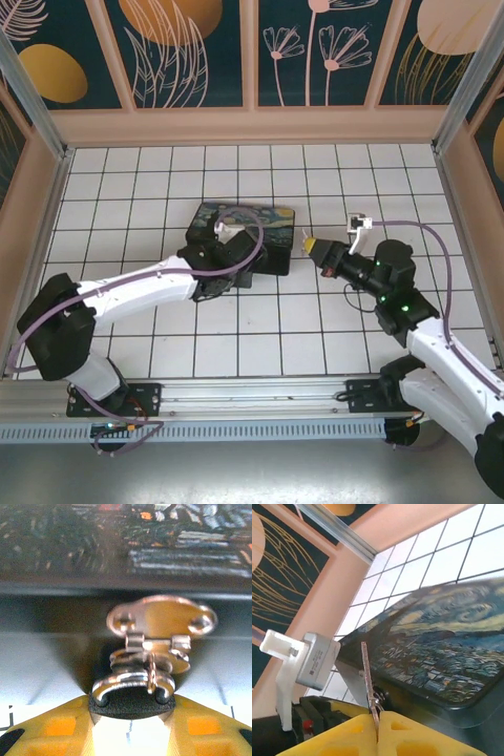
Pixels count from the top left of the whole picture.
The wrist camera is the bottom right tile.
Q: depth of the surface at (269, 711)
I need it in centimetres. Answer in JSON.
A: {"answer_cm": 75.5}
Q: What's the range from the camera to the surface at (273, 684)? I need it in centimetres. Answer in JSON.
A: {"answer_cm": 76.4}
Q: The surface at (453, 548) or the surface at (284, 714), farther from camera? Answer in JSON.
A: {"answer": "surface at (453, 548)"}
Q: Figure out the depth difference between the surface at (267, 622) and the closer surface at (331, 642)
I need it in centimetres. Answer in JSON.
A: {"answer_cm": 54.7}
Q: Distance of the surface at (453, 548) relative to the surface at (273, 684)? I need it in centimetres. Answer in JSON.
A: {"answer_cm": 58.0}
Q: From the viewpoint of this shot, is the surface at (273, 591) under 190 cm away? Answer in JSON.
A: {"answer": true}
